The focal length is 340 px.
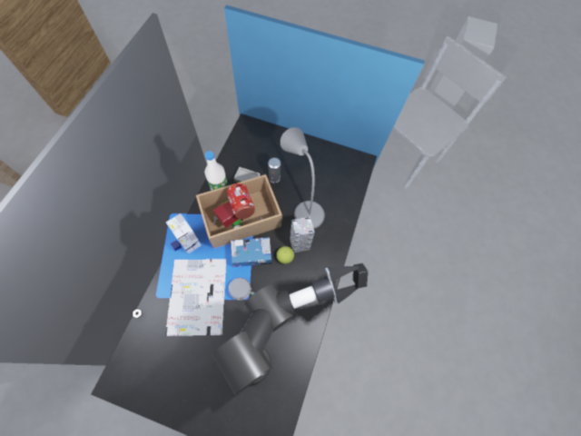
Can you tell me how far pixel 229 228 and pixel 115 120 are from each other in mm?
620

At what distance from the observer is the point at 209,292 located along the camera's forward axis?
1.359 metres

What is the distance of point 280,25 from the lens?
1.217 m

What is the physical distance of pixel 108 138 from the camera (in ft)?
4.437

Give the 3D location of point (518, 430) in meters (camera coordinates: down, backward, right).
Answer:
(1.207, -1.950, 1.300)

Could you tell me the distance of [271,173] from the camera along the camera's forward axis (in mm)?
1501

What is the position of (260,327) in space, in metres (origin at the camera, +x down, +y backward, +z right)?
(0.294, -0.918, -0.079)

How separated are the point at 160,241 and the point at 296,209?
1023 millimetres

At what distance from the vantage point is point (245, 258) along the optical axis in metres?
1.362

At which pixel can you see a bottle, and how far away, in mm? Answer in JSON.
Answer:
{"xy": [214, 173], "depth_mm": 1337}

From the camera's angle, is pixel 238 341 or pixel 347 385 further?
pixel 347 385

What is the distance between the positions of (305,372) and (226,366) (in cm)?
52.1

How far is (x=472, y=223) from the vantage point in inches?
97.22

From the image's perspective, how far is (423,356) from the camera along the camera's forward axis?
2.090 metres

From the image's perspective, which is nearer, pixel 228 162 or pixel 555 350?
pixel 228 162

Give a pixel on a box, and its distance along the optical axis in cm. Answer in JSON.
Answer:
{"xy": [183, 233], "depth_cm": 128.0}

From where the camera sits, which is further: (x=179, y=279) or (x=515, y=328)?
(x=515, y=328)

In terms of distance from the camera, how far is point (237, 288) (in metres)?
1.336

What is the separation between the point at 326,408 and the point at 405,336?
64.3 centimetres

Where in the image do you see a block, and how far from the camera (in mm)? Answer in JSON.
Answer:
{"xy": [360, 276], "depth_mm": 1009}
